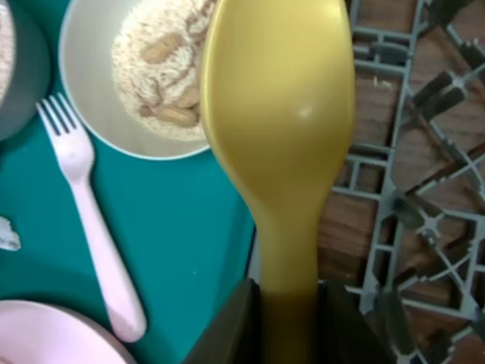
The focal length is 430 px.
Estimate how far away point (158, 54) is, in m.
0.255
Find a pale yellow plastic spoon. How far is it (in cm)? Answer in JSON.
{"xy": [277, 91], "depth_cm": 9.0}
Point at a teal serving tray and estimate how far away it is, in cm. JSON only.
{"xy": [172, 205], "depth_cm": 26.5}
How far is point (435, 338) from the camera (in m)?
0.232
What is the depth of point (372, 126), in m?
0.241
